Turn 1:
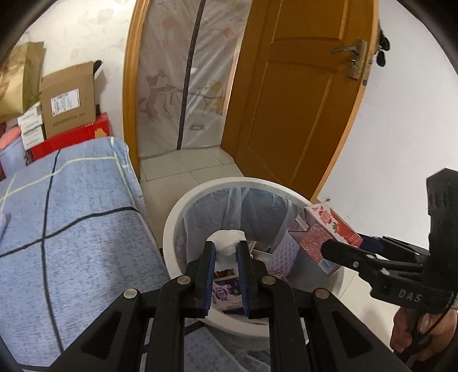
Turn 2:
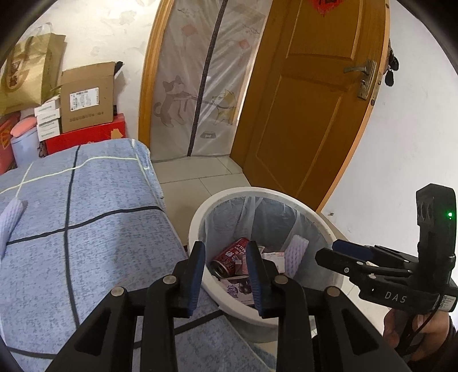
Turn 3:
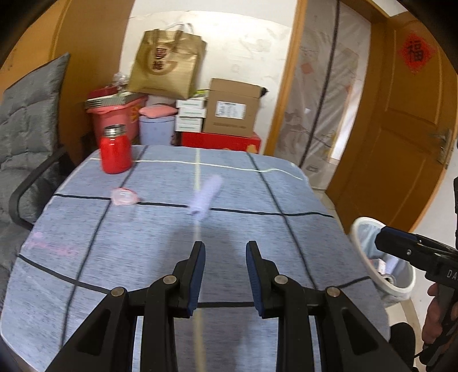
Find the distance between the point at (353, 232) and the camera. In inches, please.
12.2
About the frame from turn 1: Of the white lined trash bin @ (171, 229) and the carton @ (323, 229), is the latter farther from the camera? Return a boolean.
false
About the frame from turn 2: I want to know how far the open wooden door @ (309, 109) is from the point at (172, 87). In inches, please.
34.1
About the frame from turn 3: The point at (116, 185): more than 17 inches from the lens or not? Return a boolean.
false
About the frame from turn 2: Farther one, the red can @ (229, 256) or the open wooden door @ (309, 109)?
open wooden door
